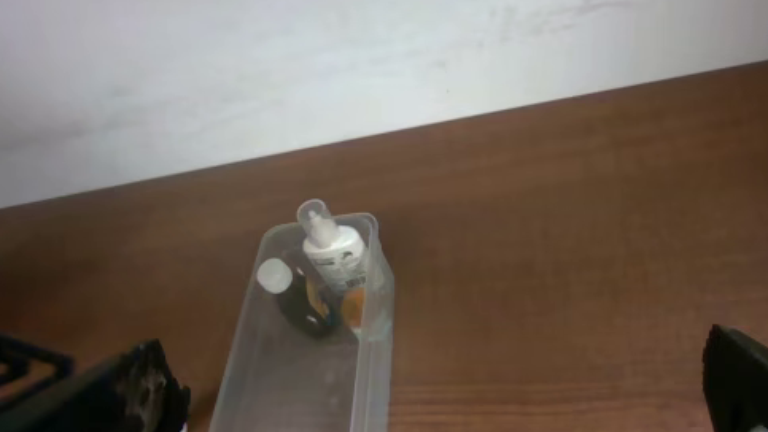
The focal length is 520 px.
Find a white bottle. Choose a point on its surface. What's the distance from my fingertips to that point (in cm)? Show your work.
Where the fingertips would meet: pixel (414, 367), depth ≈ 9.5 cm
White bottle: pixel (333, 243), depth ≈ 52.5 cm
Ahead = object depth - fingertip depth = 52.5 - 9.5 = 43.0 cm
Right of the fingertips ≈ -8.3 cm
Down from the fingertips ≈ 3.2 cm
Straight-line distance = sqrt(ahead^2 + right^2 + down^2) = sqrt(43.0^2 + (-8.3)^2 + 3.2^2) = 43.9 cm
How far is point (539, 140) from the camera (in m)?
0.680
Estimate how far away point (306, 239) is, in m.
0.567
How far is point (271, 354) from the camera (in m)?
0.574
